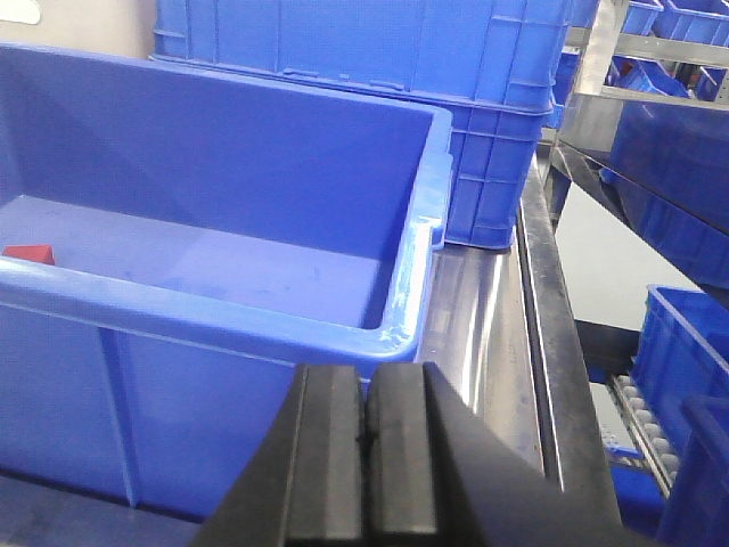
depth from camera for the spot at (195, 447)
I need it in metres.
Measured from the camera, the spot at (195, 447) is 0.291 metres away.

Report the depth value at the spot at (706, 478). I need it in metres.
From the lens, the spot at (706, 478) is about 0.538 metres away.

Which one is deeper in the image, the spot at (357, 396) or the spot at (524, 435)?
Checking the spot at (524, 435) against the spot at (357, 396), the farther from the camera turns out to be the spot at (524, 435).

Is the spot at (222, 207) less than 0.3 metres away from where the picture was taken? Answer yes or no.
no

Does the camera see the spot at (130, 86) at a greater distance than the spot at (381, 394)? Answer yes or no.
yes

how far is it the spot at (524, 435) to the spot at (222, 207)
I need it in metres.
A string stretched from the spot at (524, 435) to the spot at (222, 207) would measure 0.374 metres.

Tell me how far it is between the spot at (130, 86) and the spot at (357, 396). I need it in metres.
From the spot at (130, 86) to the spot at (357, 396) it is 0.543 metres.

